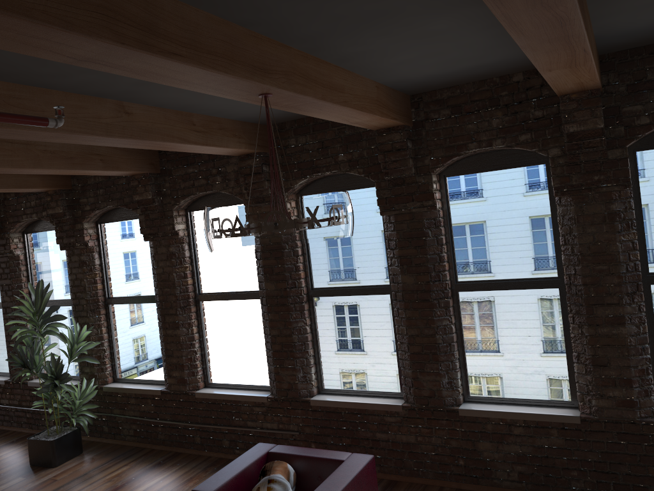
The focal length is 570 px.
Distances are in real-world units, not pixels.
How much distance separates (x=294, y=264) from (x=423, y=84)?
2161mm

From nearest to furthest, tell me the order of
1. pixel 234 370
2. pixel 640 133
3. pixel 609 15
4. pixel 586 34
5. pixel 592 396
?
1. pixel 586 34
2. pixel 609 15
3. pixel 640 133
4. pixel 592 396
5. pixel 234 370

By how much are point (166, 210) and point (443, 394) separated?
3.48 meters

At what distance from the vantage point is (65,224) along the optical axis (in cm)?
689

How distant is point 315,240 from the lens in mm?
2736

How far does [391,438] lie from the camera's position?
5140mm

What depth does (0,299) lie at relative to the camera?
811 cm

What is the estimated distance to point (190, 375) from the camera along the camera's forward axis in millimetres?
6280

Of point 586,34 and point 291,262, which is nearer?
point 586,34

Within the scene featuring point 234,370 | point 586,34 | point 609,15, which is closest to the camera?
point 586,34

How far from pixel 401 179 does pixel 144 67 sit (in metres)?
2.91

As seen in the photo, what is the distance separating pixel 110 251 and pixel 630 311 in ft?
18.6

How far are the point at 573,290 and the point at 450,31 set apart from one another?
2358mm

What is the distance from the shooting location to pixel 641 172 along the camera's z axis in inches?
168

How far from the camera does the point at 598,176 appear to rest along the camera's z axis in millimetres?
4193

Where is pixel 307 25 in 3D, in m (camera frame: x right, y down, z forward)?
(-0.10, -0.97, 2.83)

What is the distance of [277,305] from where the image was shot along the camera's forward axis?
18.5 ft

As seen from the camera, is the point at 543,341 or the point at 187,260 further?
the point at 187,260

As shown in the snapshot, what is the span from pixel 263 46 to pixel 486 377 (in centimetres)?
344

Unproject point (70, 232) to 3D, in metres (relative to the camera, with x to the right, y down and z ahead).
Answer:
(-3.16, 0.16, 6.98)

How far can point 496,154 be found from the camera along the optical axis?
186 inches

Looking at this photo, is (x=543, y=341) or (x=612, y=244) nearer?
(x=612, y=244)

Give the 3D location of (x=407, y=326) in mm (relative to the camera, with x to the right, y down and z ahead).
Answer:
(710, 947, 5010)
